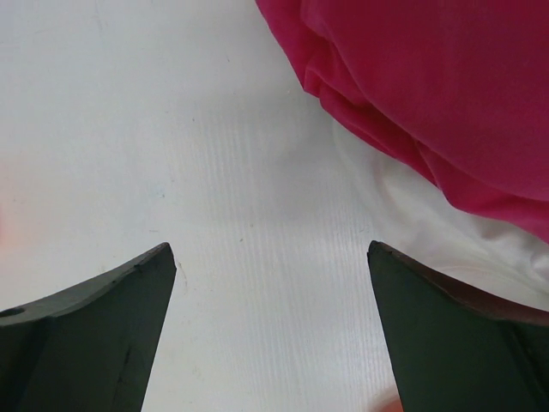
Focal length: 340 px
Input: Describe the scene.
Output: Two dark gripper fingers reach in from the lower corners over a white surface. A magenta cloth fills the upper right, with some white fabric showing beneath it. Blurry reddish patches appear at the left and bottom edges.
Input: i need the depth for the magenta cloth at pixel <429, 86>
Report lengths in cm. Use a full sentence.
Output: Seen from the camera, the magenta cloth at pixel <429, 86> lies at a depth of 13.4 centimeters.
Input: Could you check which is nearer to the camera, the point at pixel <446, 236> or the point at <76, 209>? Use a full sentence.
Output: Between the point at pixel <446, 236> and the point at <76, 209>, the one more in the foreground is the point at pixel <446, 236>.
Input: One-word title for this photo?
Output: Fabric
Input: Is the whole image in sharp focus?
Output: No, parts are blurry
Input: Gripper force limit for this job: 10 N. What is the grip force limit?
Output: 10 N
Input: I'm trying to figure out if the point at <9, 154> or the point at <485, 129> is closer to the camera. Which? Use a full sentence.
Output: Between the point at <9, 154> and the point at <485, 129>, the lens is nearest to the point at <485, 129>.
